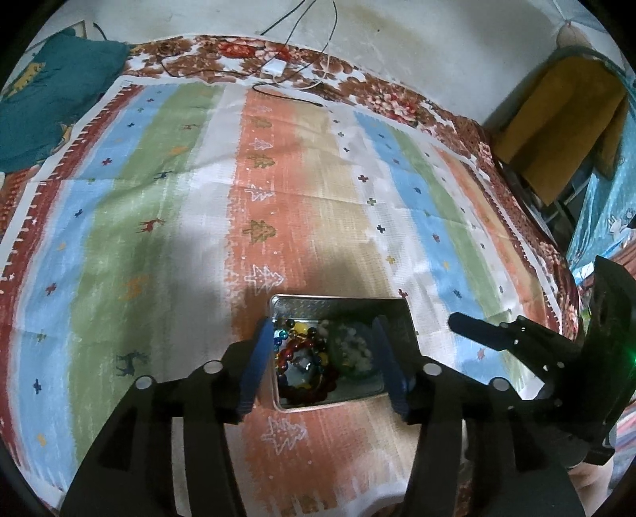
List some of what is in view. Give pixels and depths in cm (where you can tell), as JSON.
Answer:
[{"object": "green bangle", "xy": [354, 350]}, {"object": "small metal tin", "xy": [338, 304], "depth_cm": 22.3}, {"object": "striped bedspread", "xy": [278, 191], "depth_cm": 34.6}, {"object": "teal cloth", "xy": [48, 103]}]

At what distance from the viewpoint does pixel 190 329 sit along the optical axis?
20.2cm

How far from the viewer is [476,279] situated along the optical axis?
0.429 m

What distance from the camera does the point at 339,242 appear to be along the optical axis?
338 mm

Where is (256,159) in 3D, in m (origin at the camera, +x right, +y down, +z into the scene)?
(-0.102, -0.162, 0.349)

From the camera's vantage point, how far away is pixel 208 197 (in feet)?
0.956

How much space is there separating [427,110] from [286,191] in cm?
92.4

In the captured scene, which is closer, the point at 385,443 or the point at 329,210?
the point at 385,443

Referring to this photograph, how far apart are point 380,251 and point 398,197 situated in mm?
155

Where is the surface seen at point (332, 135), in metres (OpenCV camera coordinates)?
(0.023, -0.290, 0.501)

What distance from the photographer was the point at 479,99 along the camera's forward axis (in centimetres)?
89.3

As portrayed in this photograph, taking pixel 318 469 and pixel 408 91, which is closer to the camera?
pixel 318 469

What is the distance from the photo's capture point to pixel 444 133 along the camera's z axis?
85.7cm

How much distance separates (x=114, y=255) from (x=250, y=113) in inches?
15.29

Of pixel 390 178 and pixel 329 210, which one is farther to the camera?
pixel 390 178

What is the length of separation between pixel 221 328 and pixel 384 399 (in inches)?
7.54

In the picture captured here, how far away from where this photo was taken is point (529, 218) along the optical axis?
2.737 feet

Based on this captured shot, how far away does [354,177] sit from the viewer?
429 mm
